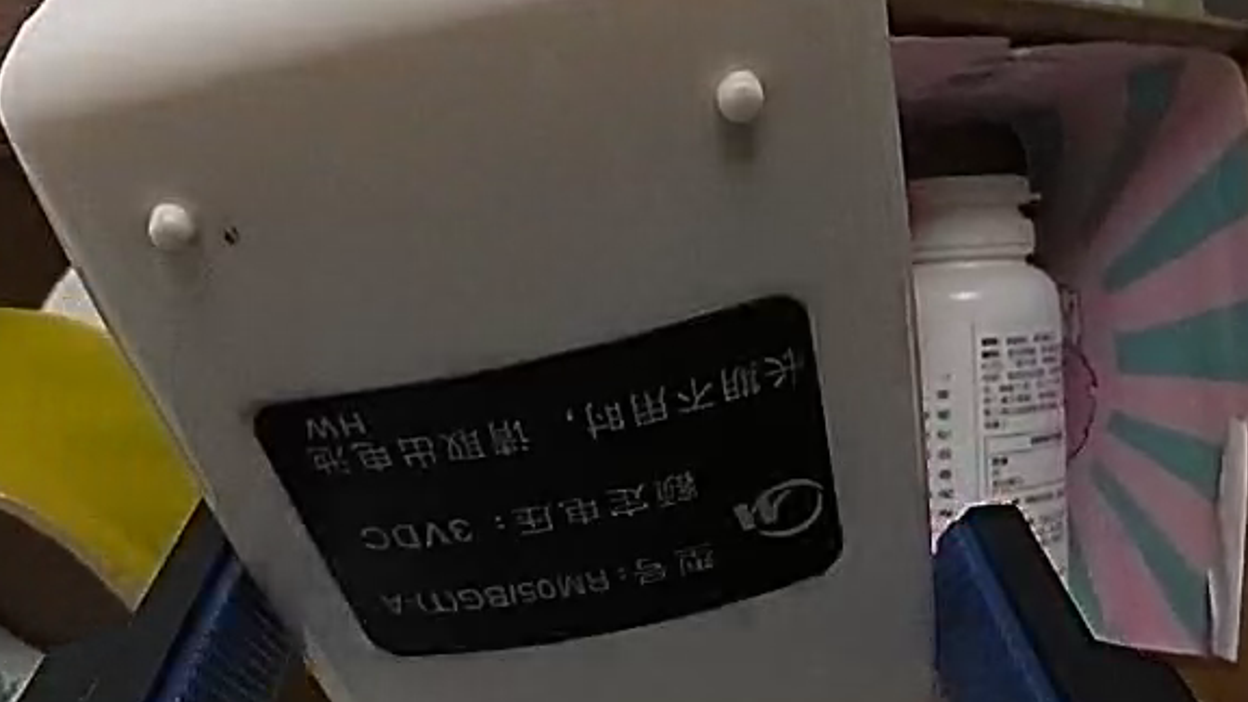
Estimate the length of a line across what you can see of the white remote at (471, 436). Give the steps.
Actual size ≈ 5.3 cm
Endpoints: (196, 470), (912, 383)
Size in the image = √((912 − 196)² + (470 − 383)²) = 721 px
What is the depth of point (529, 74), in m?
0.076
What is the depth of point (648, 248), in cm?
8.4
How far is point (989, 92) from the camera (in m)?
0.295
